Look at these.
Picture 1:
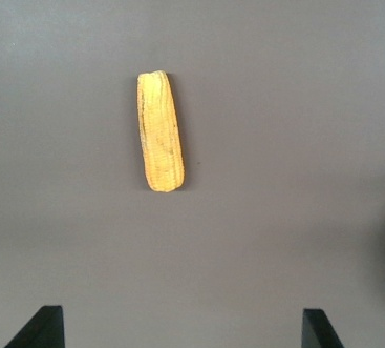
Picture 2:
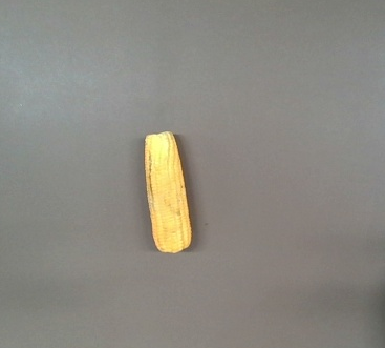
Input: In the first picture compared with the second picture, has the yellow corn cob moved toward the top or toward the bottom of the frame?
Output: Toward the top
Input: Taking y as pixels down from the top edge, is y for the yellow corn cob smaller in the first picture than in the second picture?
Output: Yes
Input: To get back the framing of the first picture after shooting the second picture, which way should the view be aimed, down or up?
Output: Down
